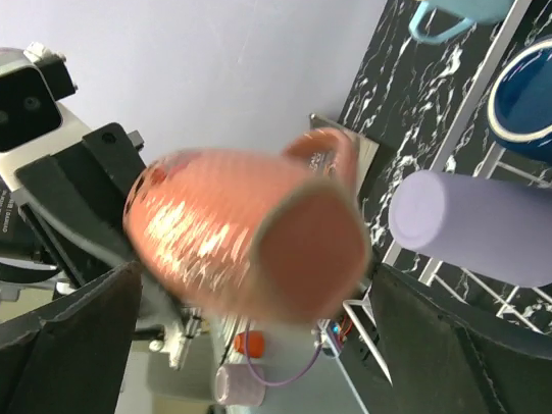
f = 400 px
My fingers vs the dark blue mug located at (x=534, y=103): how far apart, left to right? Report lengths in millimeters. About 191 mm right.
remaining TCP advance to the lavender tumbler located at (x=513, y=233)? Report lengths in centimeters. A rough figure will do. The lavender tumbler located at (x=513, y=233) is 9 cm ahead.
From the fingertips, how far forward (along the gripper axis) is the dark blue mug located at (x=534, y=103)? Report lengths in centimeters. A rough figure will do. 15 cm ahead.
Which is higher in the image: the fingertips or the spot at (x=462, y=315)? The fingertips are higher in the image.
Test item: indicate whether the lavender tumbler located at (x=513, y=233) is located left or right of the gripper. Easy: right.
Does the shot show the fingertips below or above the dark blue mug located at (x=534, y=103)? The fingertips appear below the dark blue mug located at (x=534, y=103) in the shot.
